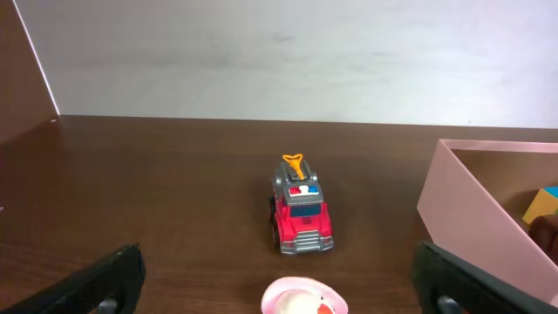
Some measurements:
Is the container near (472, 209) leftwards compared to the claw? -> no
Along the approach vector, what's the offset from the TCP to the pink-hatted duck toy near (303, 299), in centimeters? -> 7.3 centimeters in the pointing direction.
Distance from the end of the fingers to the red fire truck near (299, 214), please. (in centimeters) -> approx 20.5 centimeters
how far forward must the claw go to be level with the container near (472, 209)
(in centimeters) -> Close to 13.5 centimeters.
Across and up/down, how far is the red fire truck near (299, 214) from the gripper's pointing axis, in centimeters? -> The in-plane displacement from the gripper axis to the red fire truck near (299, 214) amounts to 2.1 centimeters to the right and 11.2 centimeters down.
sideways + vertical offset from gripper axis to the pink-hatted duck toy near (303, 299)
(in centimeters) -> It's 1.8 centimeters to the right and 11.7 centimeters down.
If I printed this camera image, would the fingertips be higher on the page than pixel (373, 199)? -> No.
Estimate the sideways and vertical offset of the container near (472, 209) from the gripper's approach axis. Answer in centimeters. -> The in-plane displacement from the gripper axis to the container near (472, 209) amounts to 17.3 centimeters to the right and 8.1 centimeters down.
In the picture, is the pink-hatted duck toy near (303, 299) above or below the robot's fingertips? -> In the picture, the pink-hatted duck toy near (303, 299) is below the robot's fingertips.
